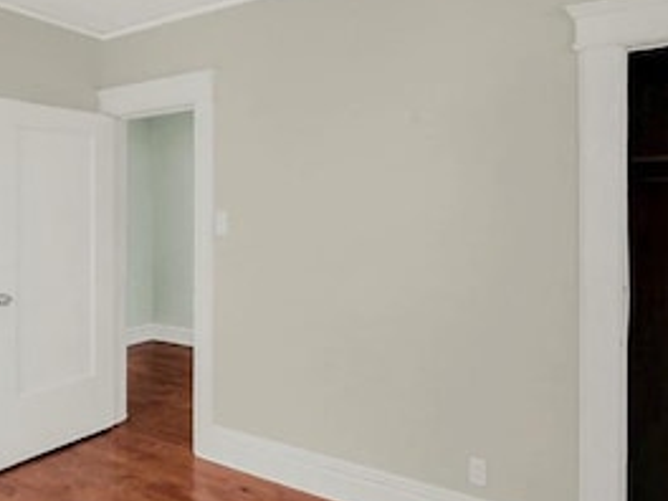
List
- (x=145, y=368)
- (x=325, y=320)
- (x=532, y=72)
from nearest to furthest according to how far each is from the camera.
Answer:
(x=532, y=72) < (x=325, y=320) < (x=145, y=368)

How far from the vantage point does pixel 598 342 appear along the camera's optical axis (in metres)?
2.14

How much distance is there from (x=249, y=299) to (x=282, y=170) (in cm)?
72

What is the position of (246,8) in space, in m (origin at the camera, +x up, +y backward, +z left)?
(1.31, -2.96, 0.47)

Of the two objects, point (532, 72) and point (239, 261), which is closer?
point (532, 72)

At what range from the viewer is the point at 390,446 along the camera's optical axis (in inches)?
105

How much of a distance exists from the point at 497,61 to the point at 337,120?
79cm

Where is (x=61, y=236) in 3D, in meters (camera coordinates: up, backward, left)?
(0.10, -3.31, 1.61)

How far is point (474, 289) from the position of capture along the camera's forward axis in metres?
2.42

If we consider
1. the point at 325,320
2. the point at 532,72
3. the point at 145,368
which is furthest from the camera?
the point at 145,368

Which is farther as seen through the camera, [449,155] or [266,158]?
[266,158]

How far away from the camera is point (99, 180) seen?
3496mm

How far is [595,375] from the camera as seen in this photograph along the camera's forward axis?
2.15m

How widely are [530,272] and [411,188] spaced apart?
622 mm

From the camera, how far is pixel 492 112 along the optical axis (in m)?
2.32

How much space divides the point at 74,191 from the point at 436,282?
224 cm

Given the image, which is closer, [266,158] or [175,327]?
[266,158]

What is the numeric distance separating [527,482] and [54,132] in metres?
3.03

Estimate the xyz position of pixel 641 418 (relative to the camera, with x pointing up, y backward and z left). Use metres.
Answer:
(-0.73, -2.61, -1.36)

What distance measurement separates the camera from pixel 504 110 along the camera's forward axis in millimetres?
2294

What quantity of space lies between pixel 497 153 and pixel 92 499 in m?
2.47

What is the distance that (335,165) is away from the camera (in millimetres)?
2741

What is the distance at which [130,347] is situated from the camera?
576 cm
